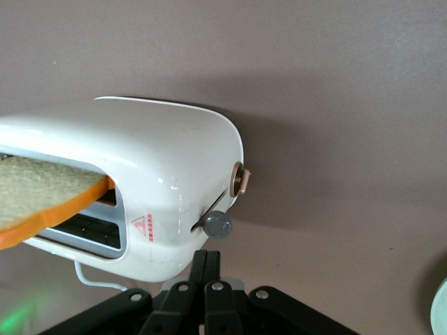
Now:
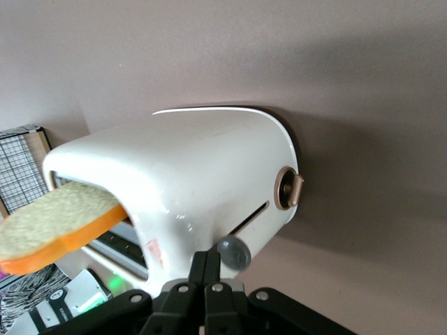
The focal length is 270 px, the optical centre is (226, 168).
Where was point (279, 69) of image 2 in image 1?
[230, 79]
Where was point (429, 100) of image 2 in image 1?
[339, 109]
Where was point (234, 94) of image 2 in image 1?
[187, 98]
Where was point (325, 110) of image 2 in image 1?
[268, 114]
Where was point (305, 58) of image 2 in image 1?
[253, 72]
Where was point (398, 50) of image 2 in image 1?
[319, 73]
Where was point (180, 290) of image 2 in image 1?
on the gripper
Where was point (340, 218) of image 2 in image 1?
[277, 203]
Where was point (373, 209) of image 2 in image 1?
[302, 192]
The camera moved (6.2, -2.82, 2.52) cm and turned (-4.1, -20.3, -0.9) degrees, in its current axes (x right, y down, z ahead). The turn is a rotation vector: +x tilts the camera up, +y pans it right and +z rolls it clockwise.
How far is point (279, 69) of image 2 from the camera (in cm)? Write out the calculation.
Same point in image 1: (230, 79)
Lens distortion: small
Corrected for the turn = (230, 79) rotated by (4.1, 20.3, 0.9) degrees = (334, 50)
Shift in x = 334 - 279 = 55 px
Pixels from centre = 334 - 226 = 108 px
Depth = (focal length * move right - pixels from centre * move ahead) / shift = (270 * 6.2 - 108 * 2.52) / 55 = (1674 - 272.16) / 55 = 1401.84 / 55 = 25.5 cm
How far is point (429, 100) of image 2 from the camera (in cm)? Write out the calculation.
Same point in image 1: (339, 109)
Lens distortion: small
Corrected for the turn = (339, 109) rotated by (4.1, 20.3, 0.9) degrees = (484, 73)
Shift in x = 484 - 429 = 55 px
Pixels from centre = 484 - 226 = 258 px
Depth = (focal length * move right - pixels from centre * move ahead) / shift = (270 * 6.2 - 258 * 2.52) / 55 = (1674 - 650.16) / 55 = 1023.84 / 55 = 18.6 cm
